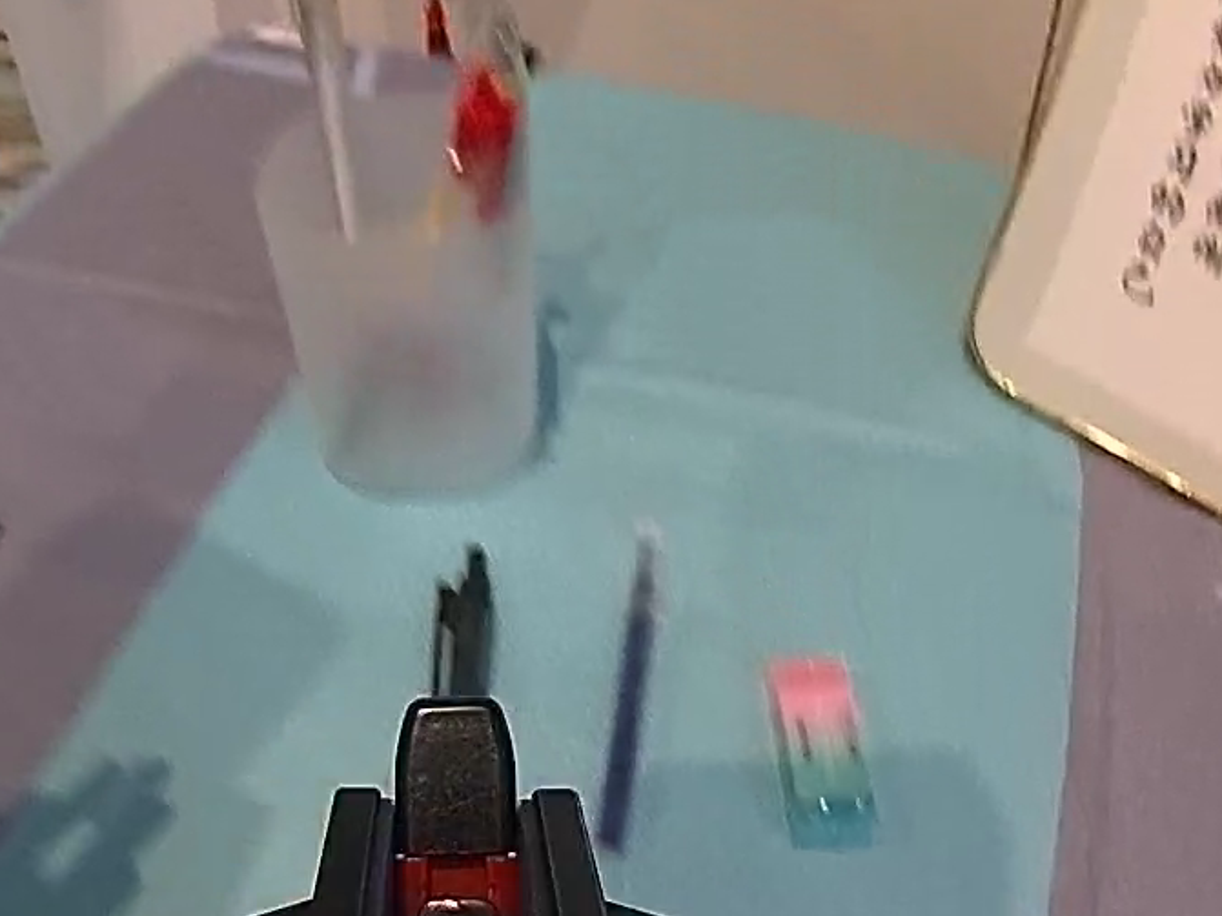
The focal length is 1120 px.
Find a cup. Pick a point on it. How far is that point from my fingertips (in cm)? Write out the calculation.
Where the fingertips would meet: pixel (461, 843), depth ≈ 12.9 cm
Cup: pixel (416, 321), depth ≈ 27.6 cm
Forward = object depth − fingertip depth = 27.6 − 12.9 = 14.7 cm
Right of the fingertips ≈ -1.0 cm
Down from the fingertips ≈ -8.9 cm
Straight-line distance = √(forward² + right² + down²) = √(14.7² + (-1.0)² + (-8.9)²) = 17.2 cm
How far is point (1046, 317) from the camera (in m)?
0.315
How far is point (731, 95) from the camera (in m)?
0.664
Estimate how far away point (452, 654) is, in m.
0.288
